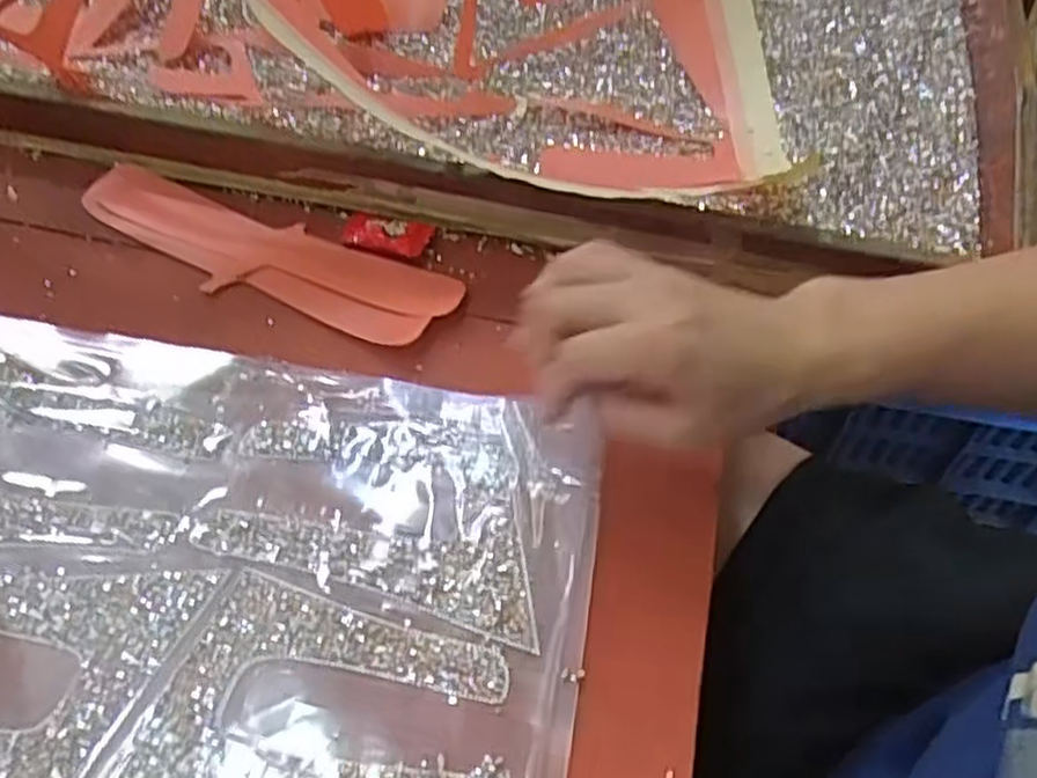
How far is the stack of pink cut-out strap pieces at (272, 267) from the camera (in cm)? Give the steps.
Opposite edges: (85, 190), (446, 315)
Real size ≈ 21.5 cm
Size in pixels = √((446 − 85)² + (315 − 190)²) = 382 px
Focal length ≈ 880 px
Distance = focal length × real size / size in pixels = 880 × 21.5 / 382 = 49.5 cm
